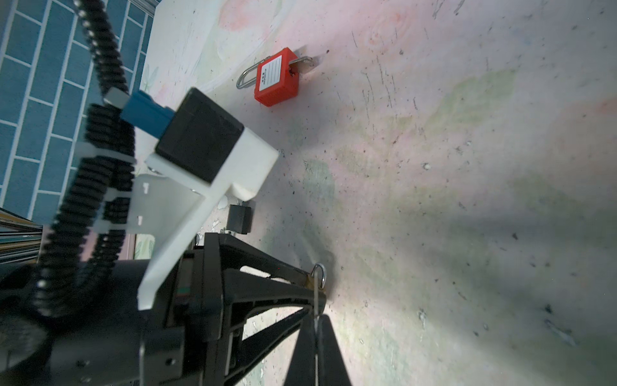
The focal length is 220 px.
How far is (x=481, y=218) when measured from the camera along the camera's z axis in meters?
0.12

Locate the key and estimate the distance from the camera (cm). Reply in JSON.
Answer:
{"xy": [315, 302], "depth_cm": 15.2}

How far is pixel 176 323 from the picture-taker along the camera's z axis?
91 millimetres

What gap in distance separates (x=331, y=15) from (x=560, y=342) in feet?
0.90

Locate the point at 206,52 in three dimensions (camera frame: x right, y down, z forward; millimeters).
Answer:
(-183, -237, 367)

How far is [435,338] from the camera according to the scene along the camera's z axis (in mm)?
130

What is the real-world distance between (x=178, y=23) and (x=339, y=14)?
0.45 m

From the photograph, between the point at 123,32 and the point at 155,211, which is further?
the point at 123,32

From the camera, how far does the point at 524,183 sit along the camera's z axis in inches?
4.58

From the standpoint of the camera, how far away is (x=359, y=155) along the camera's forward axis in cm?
17.5

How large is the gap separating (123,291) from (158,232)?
3.1 centimetres

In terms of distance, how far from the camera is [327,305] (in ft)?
0.57

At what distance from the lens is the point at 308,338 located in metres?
0.08

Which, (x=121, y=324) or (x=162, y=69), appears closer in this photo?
(x=121, y=324)

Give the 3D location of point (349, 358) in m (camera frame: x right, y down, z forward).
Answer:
(0.025, 0.106, 0.158)

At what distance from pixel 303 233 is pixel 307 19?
21.3cm

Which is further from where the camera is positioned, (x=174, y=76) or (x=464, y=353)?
(x=174, y=76)

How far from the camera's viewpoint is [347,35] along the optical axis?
0.20 meters
